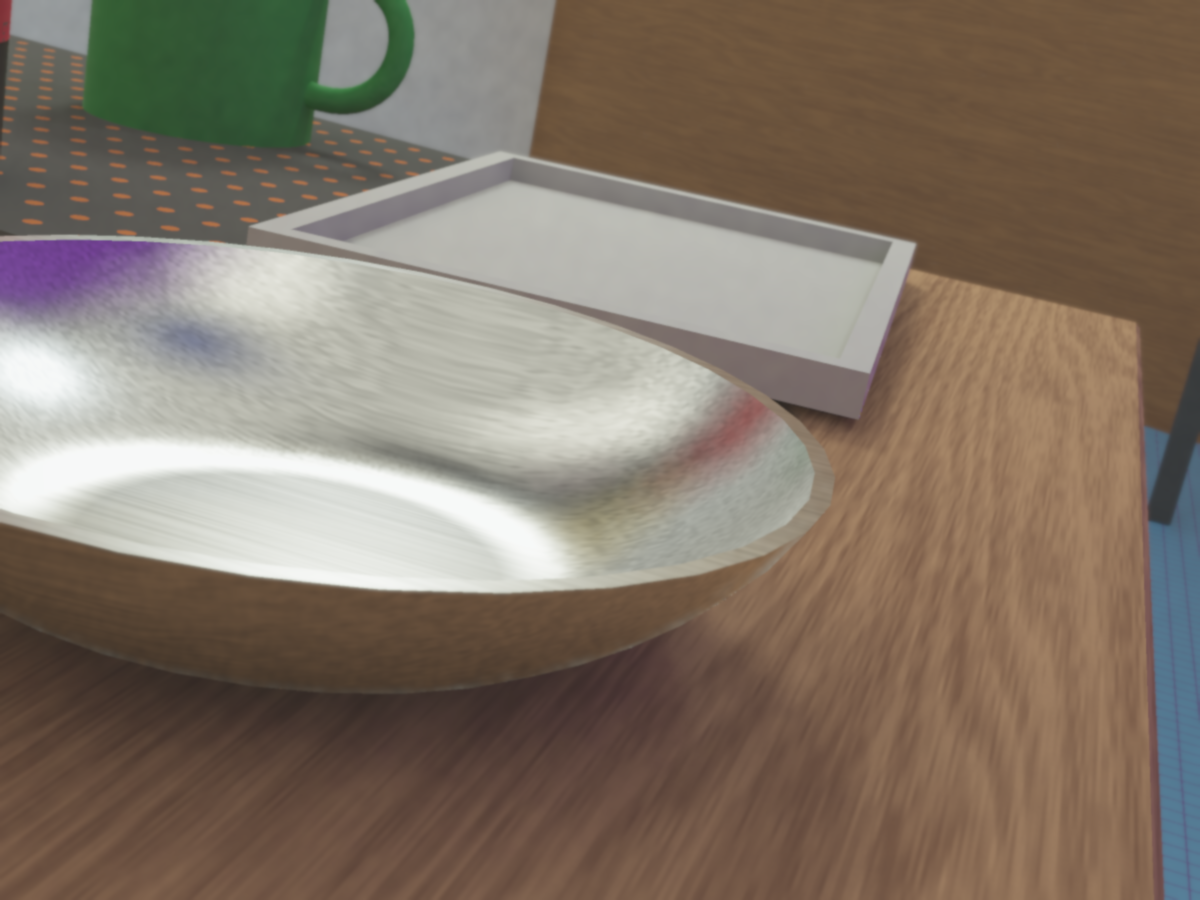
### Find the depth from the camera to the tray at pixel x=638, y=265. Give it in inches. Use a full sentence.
From where the picture was taken, the tray at pixel x=638, y=265 is about 19.8 inches away.

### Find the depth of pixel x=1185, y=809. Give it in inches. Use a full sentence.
From where the picture was taken, pixel x=1185, y=809 is about 78.3 inches away.

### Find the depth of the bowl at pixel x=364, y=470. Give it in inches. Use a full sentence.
From where the picture was taken, the bowl at pixel x=364, y=470 is about 11.4 inches away.

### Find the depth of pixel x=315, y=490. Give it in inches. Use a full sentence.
From where the picture was taken, pixel x=315, y=490 is about 10.8 inches away.

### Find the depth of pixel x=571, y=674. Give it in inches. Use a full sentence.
From where the picture was taken, pixel x=571, y=674 is about 9.3 inches away.

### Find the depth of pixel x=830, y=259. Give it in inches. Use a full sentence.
From where the picture was taken, pixel x=830, y=259 is about 22.7 inches away.

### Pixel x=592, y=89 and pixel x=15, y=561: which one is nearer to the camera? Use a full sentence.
Of pixel x=15, y=561 and pixel x=592, y=89, the one nearer the lens is pixel x=15, y=561.

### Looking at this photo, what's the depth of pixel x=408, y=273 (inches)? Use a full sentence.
The camera sees pixel x=408, y=273 at a depth of 12.2 inches.

